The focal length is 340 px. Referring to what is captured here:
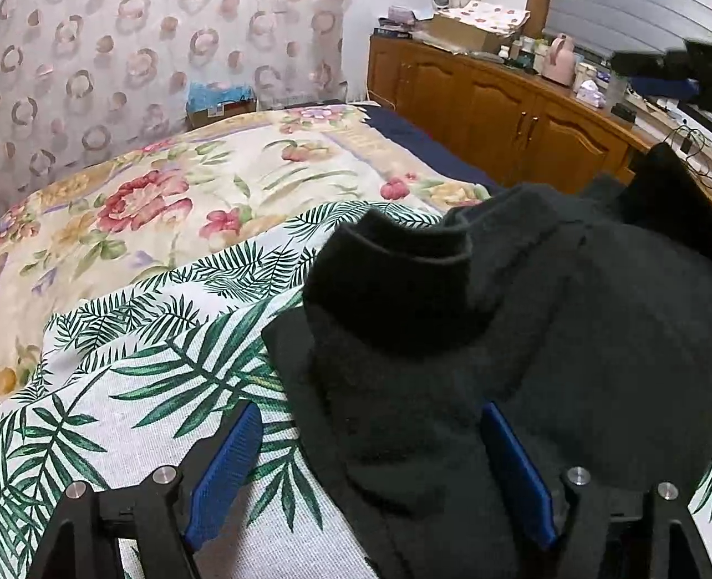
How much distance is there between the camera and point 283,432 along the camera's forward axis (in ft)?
0.38

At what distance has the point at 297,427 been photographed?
0.11m

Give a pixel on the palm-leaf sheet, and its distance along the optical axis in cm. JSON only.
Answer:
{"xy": [120, 391], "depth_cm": 11.7}

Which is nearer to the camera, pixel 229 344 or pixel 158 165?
pixel 229 344

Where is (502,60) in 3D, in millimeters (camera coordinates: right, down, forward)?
(620, -1030, 1162)

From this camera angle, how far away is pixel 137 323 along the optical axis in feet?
1.13

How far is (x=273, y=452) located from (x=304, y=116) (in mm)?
1157

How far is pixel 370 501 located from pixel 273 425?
45 mm

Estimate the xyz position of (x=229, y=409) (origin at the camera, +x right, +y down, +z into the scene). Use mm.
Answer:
(-49, 44, 118)

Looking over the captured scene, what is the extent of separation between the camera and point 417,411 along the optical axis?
10.5cm

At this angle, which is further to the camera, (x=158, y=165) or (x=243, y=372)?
(x=158, y=165)

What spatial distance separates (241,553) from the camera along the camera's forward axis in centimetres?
8.1

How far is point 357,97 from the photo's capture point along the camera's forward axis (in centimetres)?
182.2

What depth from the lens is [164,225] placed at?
0.62 metres

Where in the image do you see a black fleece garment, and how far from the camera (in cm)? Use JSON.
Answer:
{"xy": [519, 336], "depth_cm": 12.5}

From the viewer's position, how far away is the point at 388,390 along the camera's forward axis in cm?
10.9

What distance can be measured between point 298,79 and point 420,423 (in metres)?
1.89

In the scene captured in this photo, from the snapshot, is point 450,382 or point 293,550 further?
point 450,382

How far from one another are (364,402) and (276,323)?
52 mm
